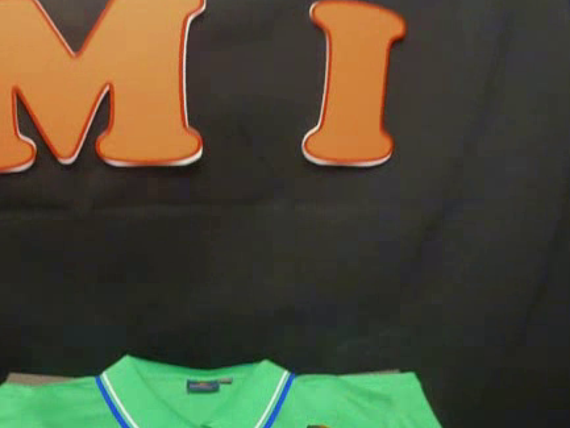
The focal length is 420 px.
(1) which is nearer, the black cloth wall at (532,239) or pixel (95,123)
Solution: Pixel (95,123)
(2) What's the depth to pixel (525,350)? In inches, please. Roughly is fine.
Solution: 35 in
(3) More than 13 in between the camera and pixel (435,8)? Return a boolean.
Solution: True
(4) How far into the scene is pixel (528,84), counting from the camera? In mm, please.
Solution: 713 mm
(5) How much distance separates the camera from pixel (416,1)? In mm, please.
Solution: 614 mm
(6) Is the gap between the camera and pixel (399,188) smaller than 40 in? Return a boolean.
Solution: True
